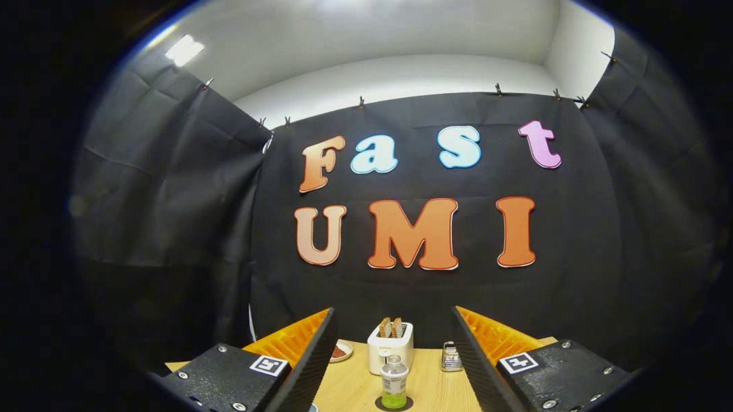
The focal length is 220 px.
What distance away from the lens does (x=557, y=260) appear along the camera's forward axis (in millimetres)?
566

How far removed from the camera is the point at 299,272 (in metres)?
0.925

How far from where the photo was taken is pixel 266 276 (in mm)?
986

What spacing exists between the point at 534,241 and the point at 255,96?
344.8 cm

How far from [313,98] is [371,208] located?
1764 mm

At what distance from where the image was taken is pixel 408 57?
1.929 m

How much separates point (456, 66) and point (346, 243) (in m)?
2.188

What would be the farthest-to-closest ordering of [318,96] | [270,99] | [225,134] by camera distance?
[270,99]
[318,96]
[225,134]

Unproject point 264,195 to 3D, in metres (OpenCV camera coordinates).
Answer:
(-0.574, -0.074, 1.160)

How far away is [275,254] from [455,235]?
81.7 cm

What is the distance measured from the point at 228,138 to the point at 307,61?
1.872 metres

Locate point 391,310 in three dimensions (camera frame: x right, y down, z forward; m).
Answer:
(0.083, 0.438, 0.732)

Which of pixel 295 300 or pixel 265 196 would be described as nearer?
pixel 295 300

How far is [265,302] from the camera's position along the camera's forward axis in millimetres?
942

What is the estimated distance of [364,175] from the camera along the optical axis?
959mm

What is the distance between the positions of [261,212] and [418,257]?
2.826 ft

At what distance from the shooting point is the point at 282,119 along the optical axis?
150.3 cm

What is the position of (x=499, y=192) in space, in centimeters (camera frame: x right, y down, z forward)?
(49.1, -6.5, 72.8)

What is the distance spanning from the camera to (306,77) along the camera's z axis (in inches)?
88.14

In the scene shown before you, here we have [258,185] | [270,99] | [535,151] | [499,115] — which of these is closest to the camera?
[535,151]

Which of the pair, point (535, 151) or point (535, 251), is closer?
point (535, 251)

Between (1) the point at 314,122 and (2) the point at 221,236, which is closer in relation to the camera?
(2) the point at 221,236

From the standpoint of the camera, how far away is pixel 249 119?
1179 millimetres
